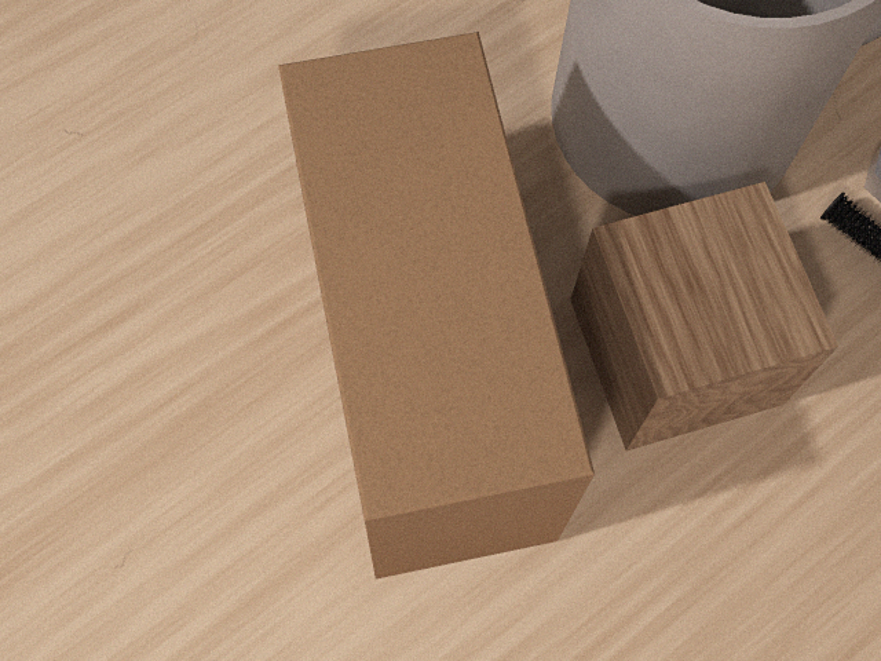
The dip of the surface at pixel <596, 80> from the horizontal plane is 90 deg.
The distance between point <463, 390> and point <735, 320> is 8.8 cm.
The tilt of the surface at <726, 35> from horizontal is 90 deg.
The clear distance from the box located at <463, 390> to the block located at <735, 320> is 2.3 cm.
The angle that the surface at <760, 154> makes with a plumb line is 0 deg.
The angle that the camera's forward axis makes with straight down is 21 deg.
